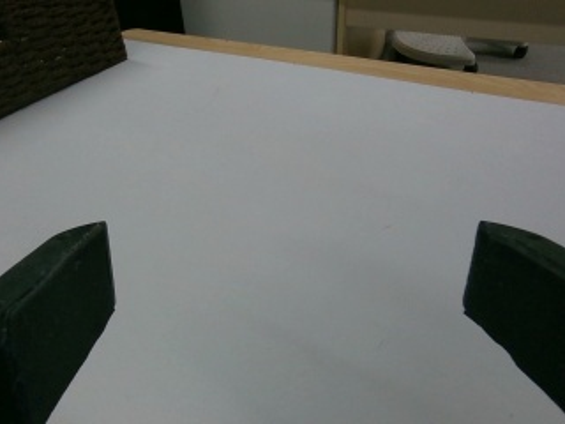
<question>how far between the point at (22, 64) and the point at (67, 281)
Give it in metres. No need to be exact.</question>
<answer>Around 0.45 metres, point to point.</answer>
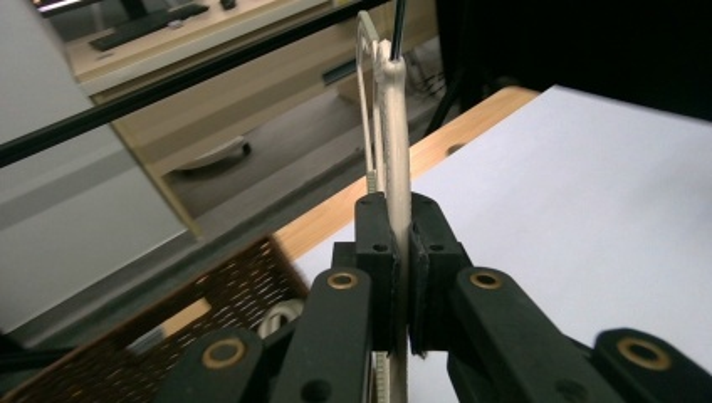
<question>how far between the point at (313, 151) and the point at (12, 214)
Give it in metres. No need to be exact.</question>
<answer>Around 1.16 metres, point to point.</answer>
